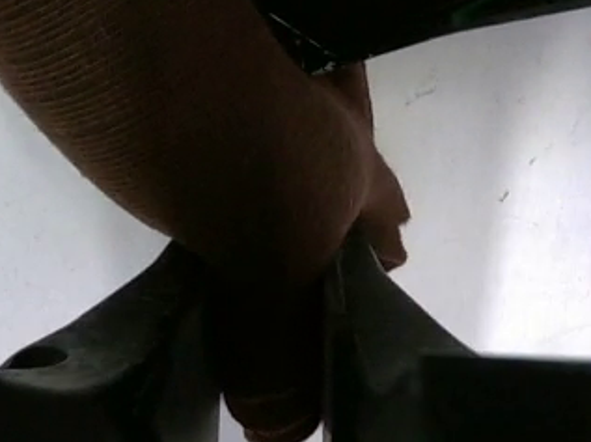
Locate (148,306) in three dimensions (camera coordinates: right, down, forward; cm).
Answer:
(-1.8, 1.0, 9.4)

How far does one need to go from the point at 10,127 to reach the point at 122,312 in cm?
6.4

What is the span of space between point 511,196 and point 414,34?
74 mm

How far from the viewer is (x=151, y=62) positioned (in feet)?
0.31

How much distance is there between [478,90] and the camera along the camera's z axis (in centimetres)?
15.2

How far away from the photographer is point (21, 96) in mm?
95

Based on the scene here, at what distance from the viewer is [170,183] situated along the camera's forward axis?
0.336 ft

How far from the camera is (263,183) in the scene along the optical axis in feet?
0.35

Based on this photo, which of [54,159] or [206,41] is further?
[54,159]

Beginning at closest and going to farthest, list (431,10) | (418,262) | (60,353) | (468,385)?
(468,385)
(60,353)
(431,10)
(418,262)

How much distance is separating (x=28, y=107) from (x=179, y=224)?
1.04 inches

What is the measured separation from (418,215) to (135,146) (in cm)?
8.3

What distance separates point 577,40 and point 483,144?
0.096 feet

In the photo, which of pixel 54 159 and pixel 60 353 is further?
pixel 54 159

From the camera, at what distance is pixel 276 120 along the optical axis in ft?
0.34

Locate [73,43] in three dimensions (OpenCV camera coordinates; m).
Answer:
(-0.028, -0.022, 0.091)

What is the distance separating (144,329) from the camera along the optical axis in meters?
0.09

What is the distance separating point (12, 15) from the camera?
0.09 metres

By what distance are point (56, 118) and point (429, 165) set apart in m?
0.09

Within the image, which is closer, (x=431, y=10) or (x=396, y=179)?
(x=431, y=10)

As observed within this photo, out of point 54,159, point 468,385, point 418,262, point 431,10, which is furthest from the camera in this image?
point 418,262

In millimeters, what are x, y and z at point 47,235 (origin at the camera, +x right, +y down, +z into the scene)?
(-51, 3, 151)

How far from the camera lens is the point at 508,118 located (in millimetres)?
157
